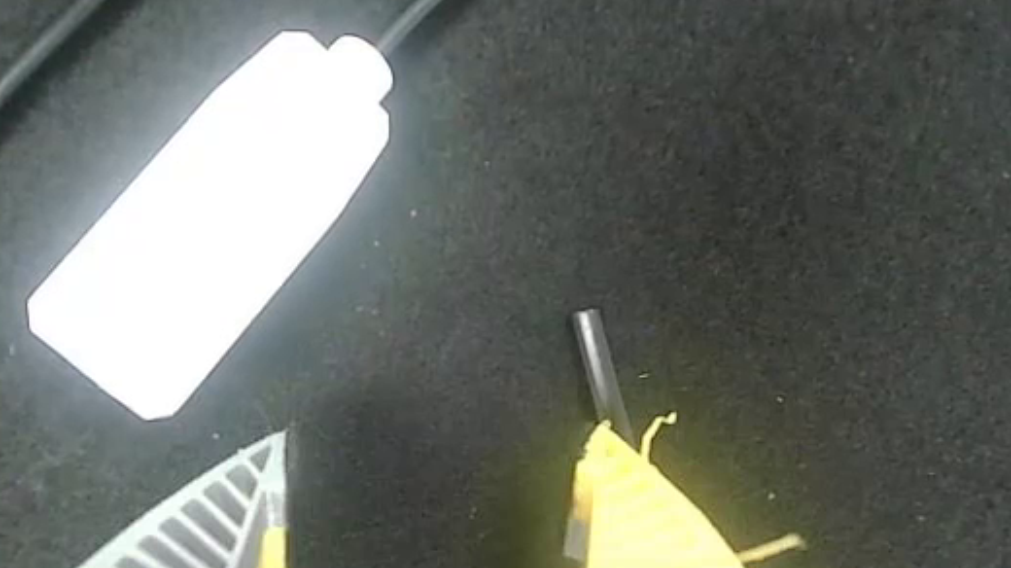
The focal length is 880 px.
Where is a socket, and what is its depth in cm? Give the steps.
Position in the image: (205, 253)
Endpoints: (84, 374), (376, 48)
Apparent span = sqrt((376 - 84)^2 + (374 - 48)^2) = 438 px
True span ≈ 5.5 cm
Distance = focal length * true span / apparent span = 880 * 5.5 / 438 = 11.1 cm
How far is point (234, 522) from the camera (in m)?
0.107
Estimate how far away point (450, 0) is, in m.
0.133
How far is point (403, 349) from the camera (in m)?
0.141
